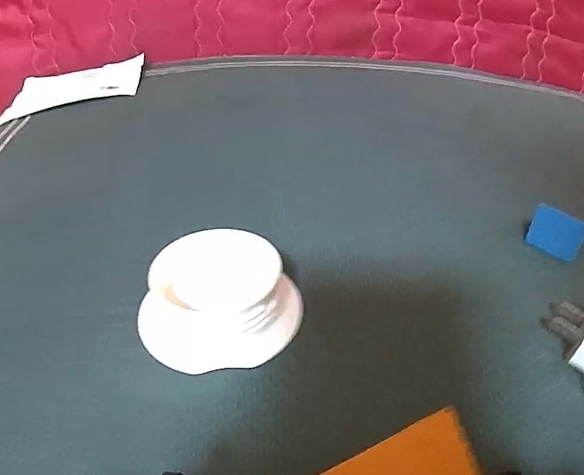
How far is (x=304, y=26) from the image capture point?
0.498m

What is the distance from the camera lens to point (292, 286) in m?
0.195

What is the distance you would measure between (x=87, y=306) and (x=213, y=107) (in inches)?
8.97

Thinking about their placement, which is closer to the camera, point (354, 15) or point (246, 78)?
point (246, 78)

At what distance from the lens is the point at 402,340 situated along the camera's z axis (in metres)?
0.175

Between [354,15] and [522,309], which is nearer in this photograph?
[522,309]

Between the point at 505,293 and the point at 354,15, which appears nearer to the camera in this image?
the point at 505,293

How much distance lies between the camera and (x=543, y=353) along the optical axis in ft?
0.559

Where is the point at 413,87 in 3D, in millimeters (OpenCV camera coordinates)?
(114, -153, 433)

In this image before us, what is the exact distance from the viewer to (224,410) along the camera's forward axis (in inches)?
5.86

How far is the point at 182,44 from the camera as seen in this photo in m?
0.495

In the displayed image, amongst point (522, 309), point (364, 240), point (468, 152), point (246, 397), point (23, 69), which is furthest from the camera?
point (23, 69)

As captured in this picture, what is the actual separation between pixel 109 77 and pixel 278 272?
378 mm

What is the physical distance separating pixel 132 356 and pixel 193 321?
3.4 centimetres

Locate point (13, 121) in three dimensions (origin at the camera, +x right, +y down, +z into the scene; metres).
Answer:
(-0.270, -0.128, 0.388)

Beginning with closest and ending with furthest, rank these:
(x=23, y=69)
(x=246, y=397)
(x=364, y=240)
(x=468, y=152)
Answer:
(x=246, y=397), (x=364, y=240), (x=468, y=152), (x=23, y=69)

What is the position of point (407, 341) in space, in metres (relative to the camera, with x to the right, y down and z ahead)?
(0.045, 0.040, 0.175)

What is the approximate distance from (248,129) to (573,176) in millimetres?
248

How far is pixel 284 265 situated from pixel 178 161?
12.6 cm

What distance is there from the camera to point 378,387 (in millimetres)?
157

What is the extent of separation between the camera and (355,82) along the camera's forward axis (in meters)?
0.430

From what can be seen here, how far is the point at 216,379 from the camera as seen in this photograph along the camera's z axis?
0.160 m

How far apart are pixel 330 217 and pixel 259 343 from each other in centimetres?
9.7
